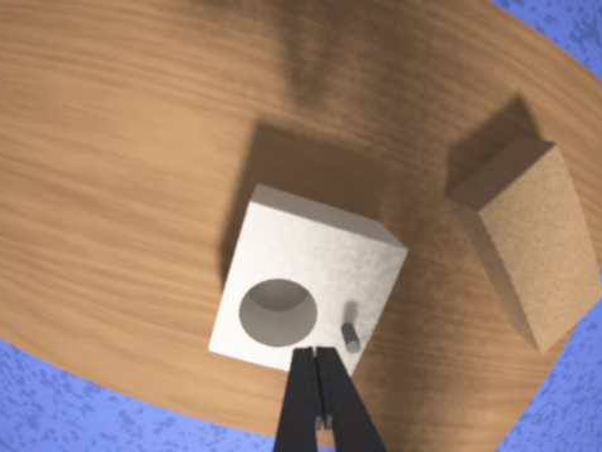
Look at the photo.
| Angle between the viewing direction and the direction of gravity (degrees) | 15 |
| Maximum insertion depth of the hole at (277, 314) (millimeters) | 35 |
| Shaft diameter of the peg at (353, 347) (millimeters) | 6 |
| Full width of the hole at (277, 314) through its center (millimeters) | 34 |
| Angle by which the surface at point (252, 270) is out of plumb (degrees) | 90 |
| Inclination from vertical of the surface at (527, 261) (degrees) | 90 |
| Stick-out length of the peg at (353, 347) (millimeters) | 16 |
